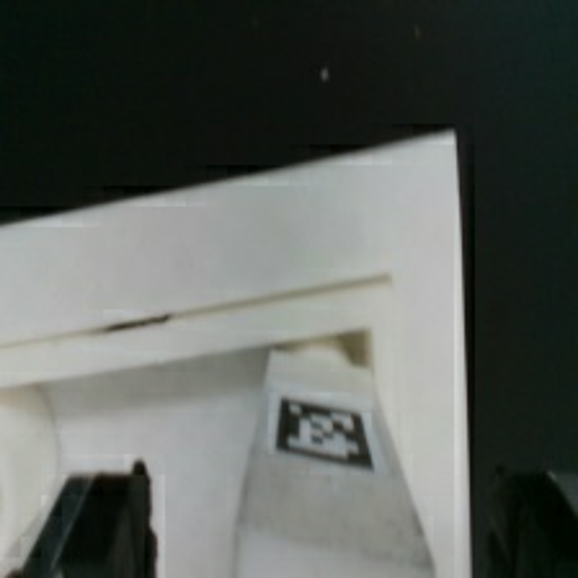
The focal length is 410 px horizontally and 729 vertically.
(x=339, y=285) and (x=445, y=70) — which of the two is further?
(x=445, y=70)

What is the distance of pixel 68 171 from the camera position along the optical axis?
0.149 m

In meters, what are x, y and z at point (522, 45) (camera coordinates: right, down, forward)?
(0.078, -0.046, 0.139)

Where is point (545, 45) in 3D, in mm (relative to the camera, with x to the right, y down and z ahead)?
(86, -46, 139)

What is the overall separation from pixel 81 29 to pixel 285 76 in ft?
0.238

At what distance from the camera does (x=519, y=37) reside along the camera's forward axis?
0.139 m

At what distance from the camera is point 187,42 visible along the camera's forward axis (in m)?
0.143

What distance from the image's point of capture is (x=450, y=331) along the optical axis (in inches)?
4.70

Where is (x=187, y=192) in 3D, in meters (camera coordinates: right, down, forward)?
(-0.031, -0.015, 0.119)

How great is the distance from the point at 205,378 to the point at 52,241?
0.055 metres

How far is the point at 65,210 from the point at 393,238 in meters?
0.117

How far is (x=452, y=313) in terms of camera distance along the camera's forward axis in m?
0.119

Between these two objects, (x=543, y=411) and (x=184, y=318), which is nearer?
(x=184, y=318)

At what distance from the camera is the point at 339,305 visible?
0.394 ft

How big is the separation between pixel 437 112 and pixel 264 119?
0.198 ft

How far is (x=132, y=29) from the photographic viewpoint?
0.144 metres

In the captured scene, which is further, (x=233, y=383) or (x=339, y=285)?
(x=233, y=383)

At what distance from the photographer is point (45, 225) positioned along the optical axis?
0.403 ft

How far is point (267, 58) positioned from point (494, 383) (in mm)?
105

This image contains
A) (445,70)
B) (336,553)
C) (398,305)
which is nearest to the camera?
(336,553)

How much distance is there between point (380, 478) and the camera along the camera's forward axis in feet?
0.256

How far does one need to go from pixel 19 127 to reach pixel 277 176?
0.329ft

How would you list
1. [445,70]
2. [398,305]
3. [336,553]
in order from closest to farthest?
[336,553], [398,305], [445,70]
